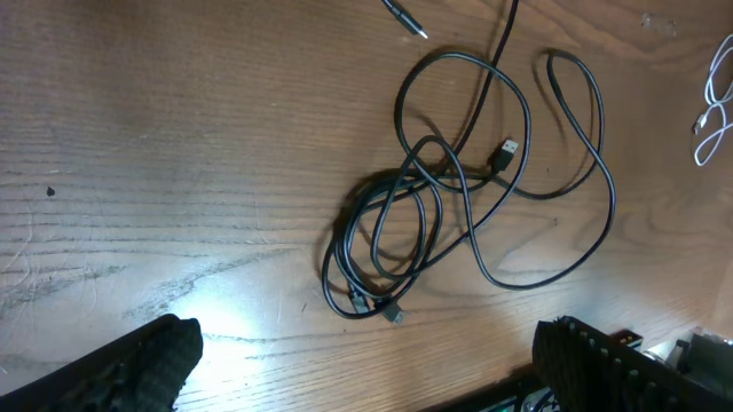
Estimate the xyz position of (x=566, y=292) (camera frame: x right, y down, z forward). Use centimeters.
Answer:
(25.0, 10.9, 46.9)

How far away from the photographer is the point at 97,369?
0.217ft

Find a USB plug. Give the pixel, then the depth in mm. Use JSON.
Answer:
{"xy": [507, 151], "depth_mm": 337}

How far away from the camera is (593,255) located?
480mm

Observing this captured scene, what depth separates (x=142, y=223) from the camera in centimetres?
21.5

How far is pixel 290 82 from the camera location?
236mm

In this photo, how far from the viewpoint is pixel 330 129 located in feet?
0.843

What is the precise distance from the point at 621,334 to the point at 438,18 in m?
0.578

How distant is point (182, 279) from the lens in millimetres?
234

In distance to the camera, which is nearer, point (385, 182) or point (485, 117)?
point (385, 182)

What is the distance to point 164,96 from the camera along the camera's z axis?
204 mm

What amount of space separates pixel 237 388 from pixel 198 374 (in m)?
0.033

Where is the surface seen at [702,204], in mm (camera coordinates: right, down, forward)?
(556, -4, 614)

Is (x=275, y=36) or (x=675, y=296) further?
(x=675, y=296)

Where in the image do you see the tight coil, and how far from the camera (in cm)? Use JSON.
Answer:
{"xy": [372, 258], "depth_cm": 29.0}

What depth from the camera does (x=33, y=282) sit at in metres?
0.196

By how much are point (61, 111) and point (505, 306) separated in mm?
413

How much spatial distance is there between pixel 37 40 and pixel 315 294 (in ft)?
0.711

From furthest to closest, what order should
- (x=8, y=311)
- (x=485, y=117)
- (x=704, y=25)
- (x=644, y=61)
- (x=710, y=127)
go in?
(x=710, y=127)
(x=704, y=25)
(x=644, y=61)
(x=485, y=117)
(x=8, y=311)
